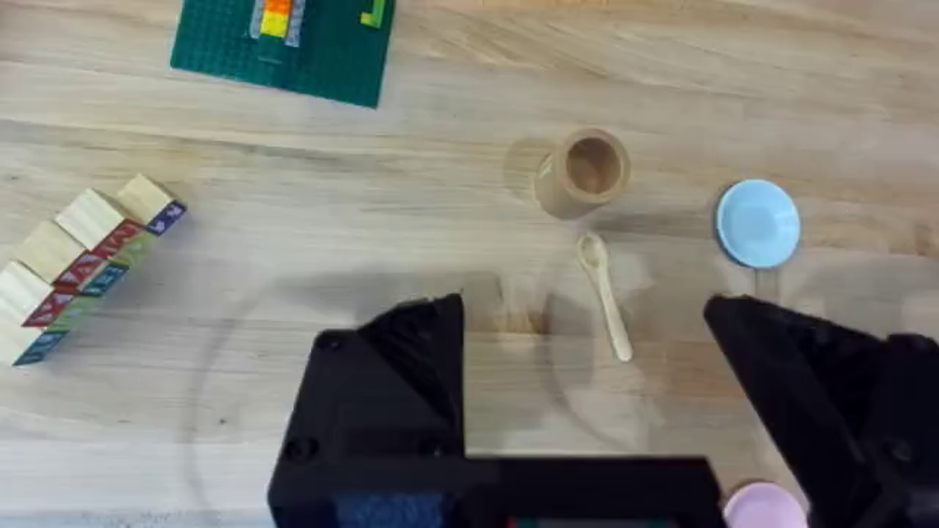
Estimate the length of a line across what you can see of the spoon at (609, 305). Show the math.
Real size ≈ 11.1 cm
Opposite edges: (585, 233), (628, 359)
Apparent size = √((628 - 585)² + (359 - 233)²) = 133 px
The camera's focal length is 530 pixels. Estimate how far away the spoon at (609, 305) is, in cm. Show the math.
Depth = focal length · real size / apparent size = 530 · 11.1 / 133 = 44.2 cm
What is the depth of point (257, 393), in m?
0.400
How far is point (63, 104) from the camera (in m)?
0.401
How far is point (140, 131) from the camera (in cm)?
40.7
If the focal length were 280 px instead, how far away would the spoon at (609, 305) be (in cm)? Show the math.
Depth = focal length · real size / apparent size = 280 · 11.1 / 133 = 23.4 cm
